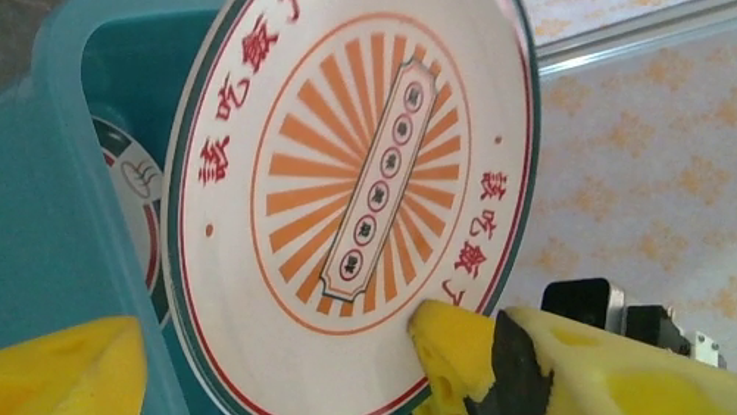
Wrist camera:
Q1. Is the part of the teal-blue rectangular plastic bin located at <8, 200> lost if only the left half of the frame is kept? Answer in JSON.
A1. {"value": "no"}

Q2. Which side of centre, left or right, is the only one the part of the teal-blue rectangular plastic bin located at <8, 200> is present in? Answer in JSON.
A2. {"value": "left"}

